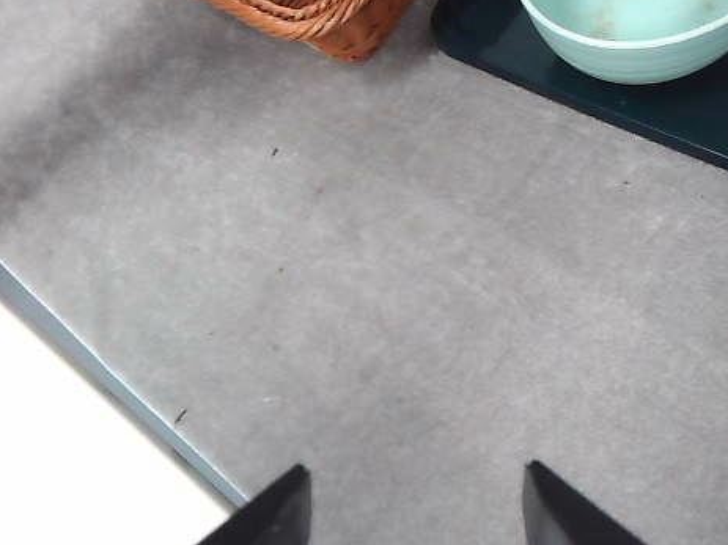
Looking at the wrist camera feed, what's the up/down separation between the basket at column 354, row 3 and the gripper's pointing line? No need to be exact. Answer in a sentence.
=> In the end effector frame, the vertical misalignment between the approach axis and the basket is 9 centimetres up.
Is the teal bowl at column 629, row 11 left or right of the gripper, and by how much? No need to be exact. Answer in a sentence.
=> For the fingers to line up with the teal bowl, the hand should shift 11 centimetres to the right.
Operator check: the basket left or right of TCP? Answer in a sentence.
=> In this image, the basket sits on the gripper's left.
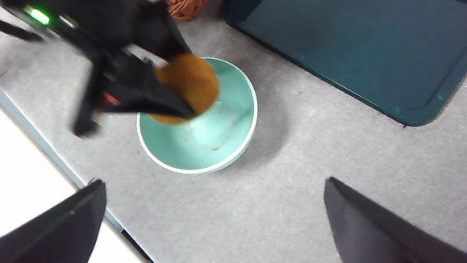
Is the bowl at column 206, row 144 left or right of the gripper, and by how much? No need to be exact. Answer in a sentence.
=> For the fingers to line up with the bowl, the hand should shift 1 centimetre to the left.
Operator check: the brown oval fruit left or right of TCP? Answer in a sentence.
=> In this image, the brown oval fruit sits on the gripper's left.
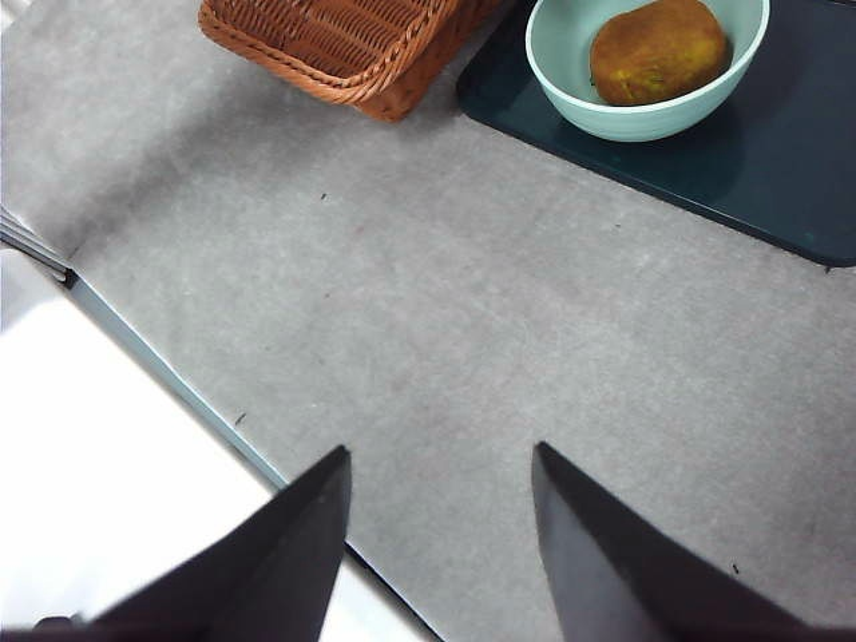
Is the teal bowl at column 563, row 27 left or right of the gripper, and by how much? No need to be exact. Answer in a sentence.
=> For the fingers to line up with the teal bowl, the hand should shift 7 centimetres to the right.
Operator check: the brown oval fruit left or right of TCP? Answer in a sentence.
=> In this image, the brown oval fruit sits on the gripper's right.
